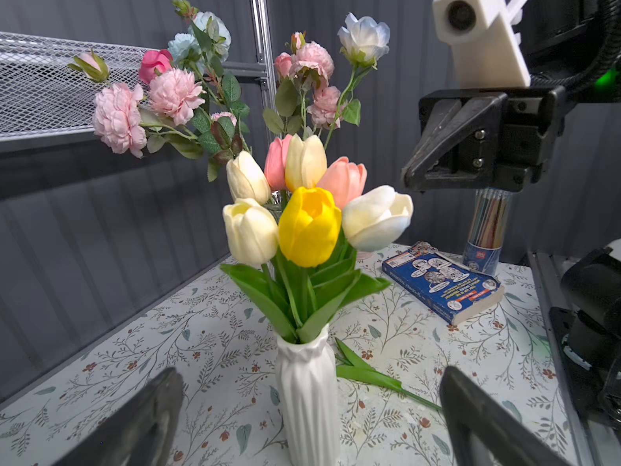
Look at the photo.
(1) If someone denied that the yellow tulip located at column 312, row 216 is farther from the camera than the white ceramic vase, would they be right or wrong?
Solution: right
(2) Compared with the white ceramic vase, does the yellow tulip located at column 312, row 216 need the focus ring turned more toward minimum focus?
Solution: yes
